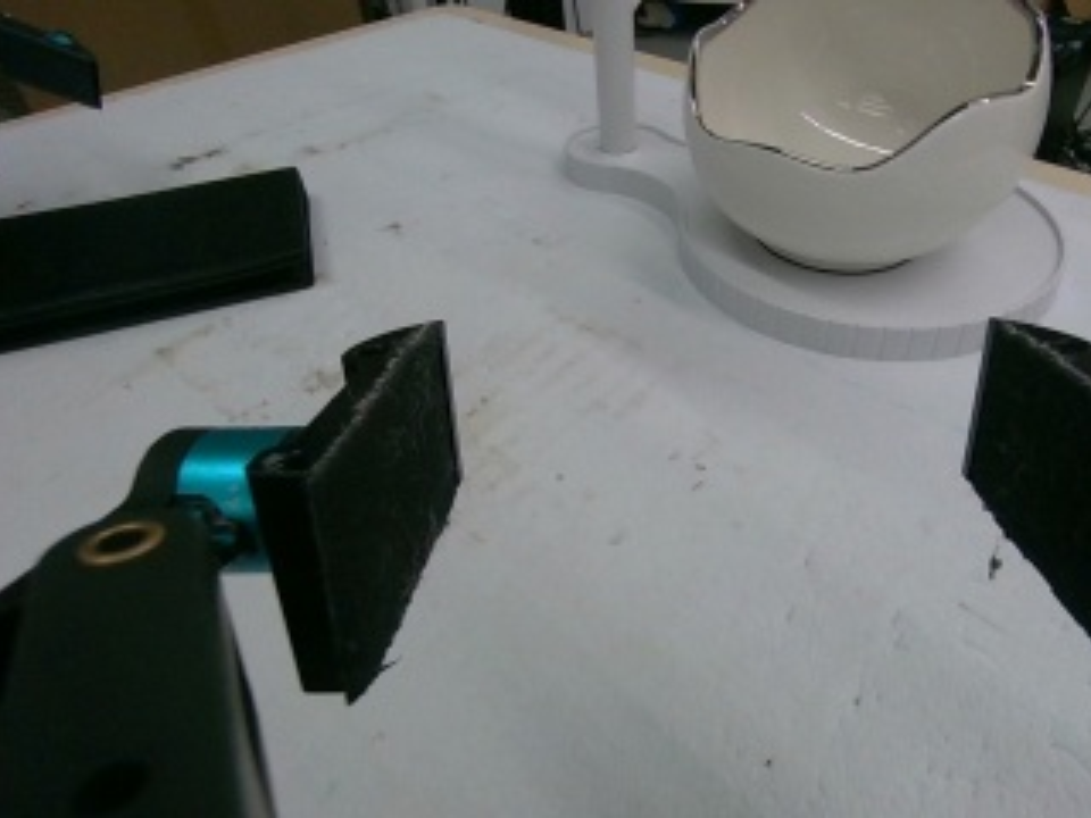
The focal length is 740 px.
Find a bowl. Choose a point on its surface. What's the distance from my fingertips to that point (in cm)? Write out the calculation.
Where the fingertips would meet: at (711, 465), depth ≈ 11.2 cm
Bowl: at (867, 100), depth ≈ 33.1 cm
Ahead = object depth − fingertip depth = 33.1 − 11.2 = 21.9 cm
Right of the fingertips ≈ 8.8 cm
Down from the fingertips ≈ -14.7 cm
Distance = √(ahead² + right² + down²) = √(21.9² + 8.8² + (-14.7)²) = 27.8 cm
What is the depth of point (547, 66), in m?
0.532
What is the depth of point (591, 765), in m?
0.166
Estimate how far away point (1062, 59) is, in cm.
149.3
